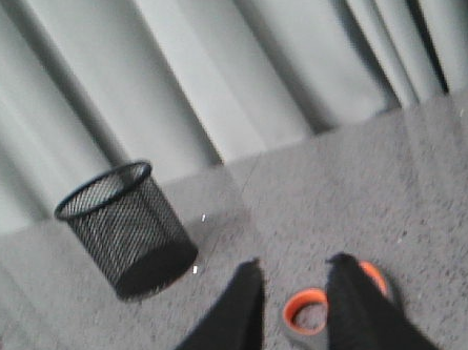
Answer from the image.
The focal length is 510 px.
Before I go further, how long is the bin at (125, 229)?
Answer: 12.4 centimeters
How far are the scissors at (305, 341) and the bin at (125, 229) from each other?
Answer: 20.8 centimeters
